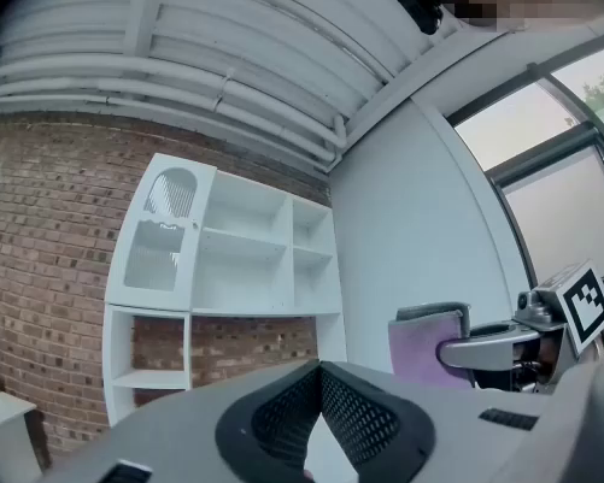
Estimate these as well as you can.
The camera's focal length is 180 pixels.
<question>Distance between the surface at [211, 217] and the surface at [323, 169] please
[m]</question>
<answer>~1.089 m</answer>
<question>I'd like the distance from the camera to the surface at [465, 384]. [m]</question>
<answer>~0.110 m</answer>
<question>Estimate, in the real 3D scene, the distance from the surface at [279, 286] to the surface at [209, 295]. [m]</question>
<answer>~0.352 m</answer>
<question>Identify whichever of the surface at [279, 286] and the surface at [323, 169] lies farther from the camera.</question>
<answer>The surface at [323, 169]</answer>
